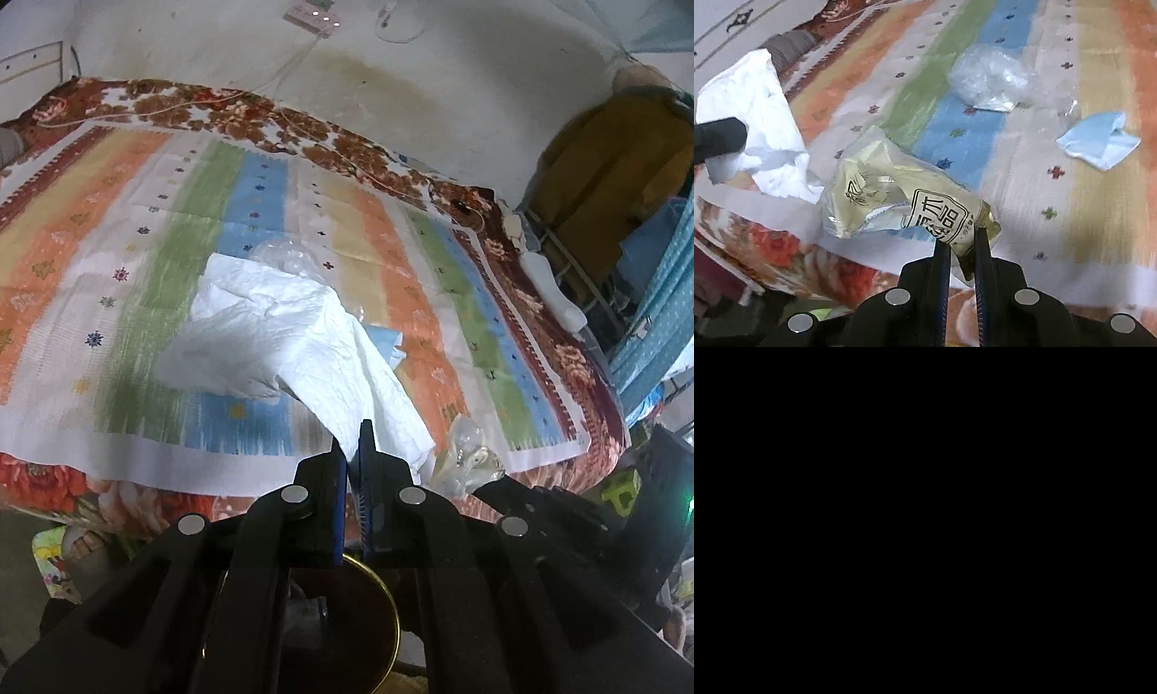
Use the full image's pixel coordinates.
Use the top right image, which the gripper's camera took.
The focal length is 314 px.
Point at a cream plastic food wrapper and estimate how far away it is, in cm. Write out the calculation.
Pixel: (901, 204)
Edges: (837, 168), (965, 254)
Apparent span = √((965 − 837)² + (254 − 168)²) = 154 px
True span ≈ 6.1 cm
Distance from the camera = focal length × true span ÷ apparent span = 314 × 6.1 ÷ 154 = 12.4 cm
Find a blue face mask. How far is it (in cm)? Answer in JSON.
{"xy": [1100, 141], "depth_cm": 33.7}
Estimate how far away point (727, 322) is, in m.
0.620
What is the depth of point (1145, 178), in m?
0.310
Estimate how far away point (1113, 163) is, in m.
0.330
